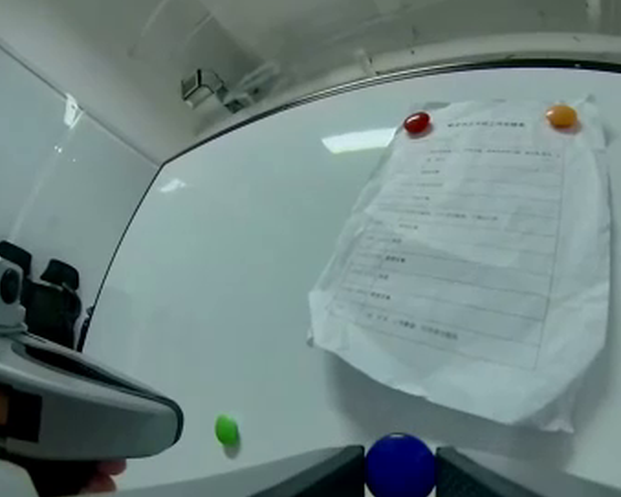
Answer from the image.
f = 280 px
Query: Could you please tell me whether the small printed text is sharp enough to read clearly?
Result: No, it is too blurry.
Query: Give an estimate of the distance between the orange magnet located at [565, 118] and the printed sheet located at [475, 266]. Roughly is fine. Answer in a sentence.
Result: The 3D distance between the orange magnet located at [565, 118] and the printed sheet located at [475, 266] comes to 7 inches.
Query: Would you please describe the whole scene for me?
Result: A wrinkled printed sheet hangs on a glossy white board, with a red and an orange magnet near its top corners. A green magnet sits lower on the board, and a round blue object is between the gripper's jaws at the bottom edge. A grey device is at the left, with dark chairs visible behind it.
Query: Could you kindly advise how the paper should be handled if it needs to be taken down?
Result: Support it and remove its magnets gently.
